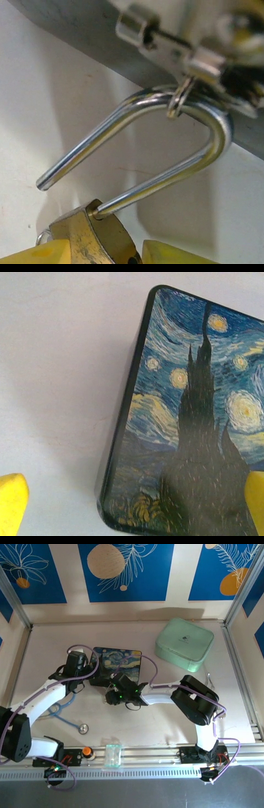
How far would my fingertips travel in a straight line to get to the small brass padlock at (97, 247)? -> ~0.4 inches
